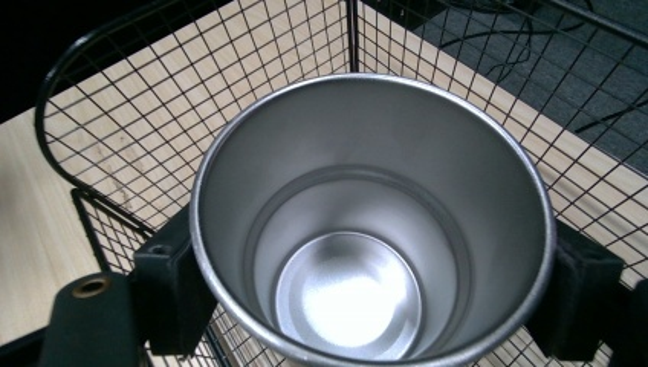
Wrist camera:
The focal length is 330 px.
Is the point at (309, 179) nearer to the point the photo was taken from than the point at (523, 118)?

yes

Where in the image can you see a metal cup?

(370, 230)

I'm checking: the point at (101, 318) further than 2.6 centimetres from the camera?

yes

